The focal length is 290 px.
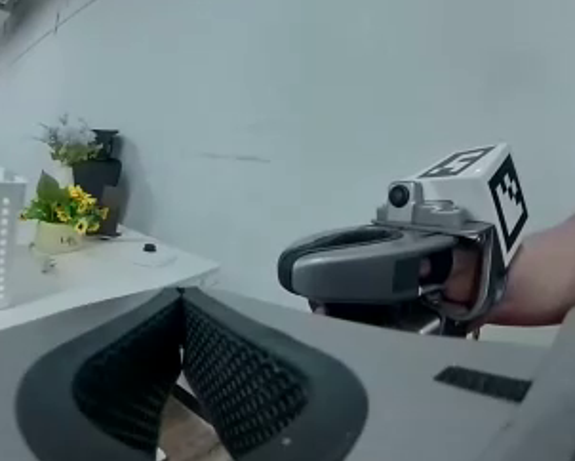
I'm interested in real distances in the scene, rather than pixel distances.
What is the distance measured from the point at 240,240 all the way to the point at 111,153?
90.5cm

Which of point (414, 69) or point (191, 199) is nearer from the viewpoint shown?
point (414, 69)

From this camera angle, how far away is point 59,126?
594 mm

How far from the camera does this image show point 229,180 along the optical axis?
100.7 centimetres

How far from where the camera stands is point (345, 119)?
82.7 cm

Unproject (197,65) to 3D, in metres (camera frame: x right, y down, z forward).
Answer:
(-0.336, -0.665, 1.000)

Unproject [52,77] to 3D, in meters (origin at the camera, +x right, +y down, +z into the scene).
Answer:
(-1.906, -1.221, 1.601)

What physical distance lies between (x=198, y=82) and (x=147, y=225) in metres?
0.687

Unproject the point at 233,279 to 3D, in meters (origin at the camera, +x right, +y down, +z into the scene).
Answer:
(-0.186, 0.177, 1.052)

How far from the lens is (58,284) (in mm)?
467

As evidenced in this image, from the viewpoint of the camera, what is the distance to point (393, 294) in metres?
0.183

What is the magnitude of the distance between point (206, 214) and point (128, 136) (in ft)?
2.093

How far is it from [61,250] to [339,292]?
72.0 cm

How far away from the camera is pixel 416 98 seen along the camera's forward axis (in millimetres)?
749

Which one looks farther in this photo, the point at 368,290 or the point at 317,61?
the point at 317,61

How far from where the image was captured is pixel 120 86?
121.8 centimetres

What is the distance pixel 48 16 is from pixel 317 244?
11.120 feet

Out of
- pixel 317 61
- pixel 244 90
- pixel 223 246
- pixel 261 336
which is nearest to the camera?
pixel 261 336

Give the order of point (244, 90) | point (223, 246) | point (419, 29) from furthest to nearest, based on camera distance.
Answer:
1. point (223, 246)
2. point (244, 90)
3. point (419, 29)

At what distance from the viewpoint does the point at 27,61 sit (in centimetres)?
188.4

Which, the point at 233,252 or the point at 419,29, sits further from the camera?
the point at 233,252

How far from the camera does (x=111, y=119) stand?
4.169ft

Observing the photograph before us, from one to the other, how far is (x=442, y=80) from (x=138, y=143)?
123.3 cm
